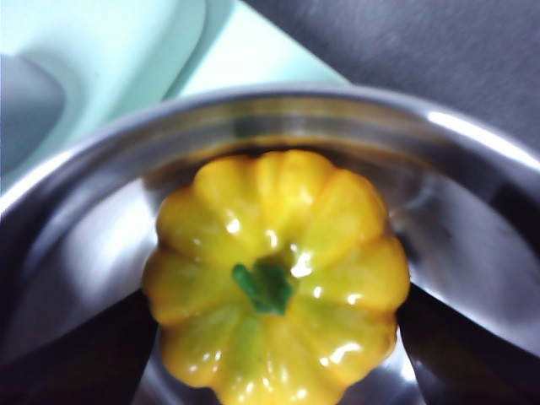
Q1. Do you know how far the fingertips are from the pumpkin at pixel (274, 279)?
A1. 3.8 centimeters

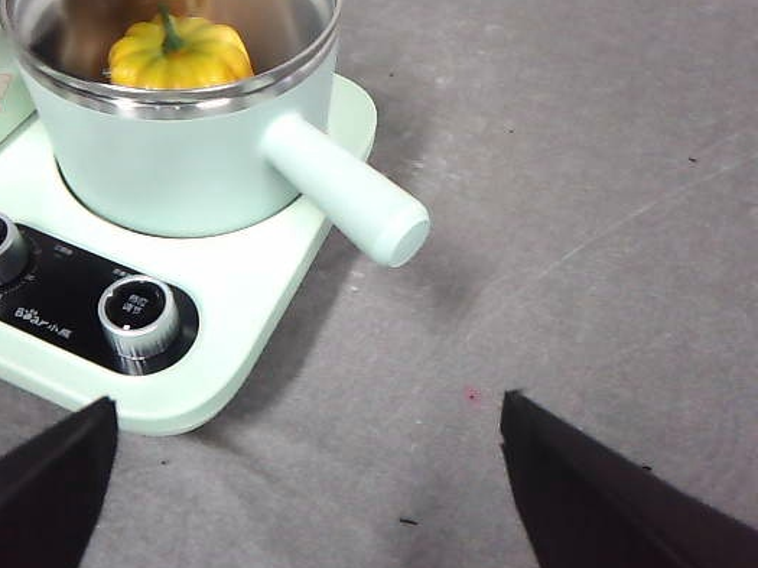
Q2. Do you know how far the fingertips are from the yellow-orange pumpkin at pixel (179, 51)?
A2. 27.0 centimeters

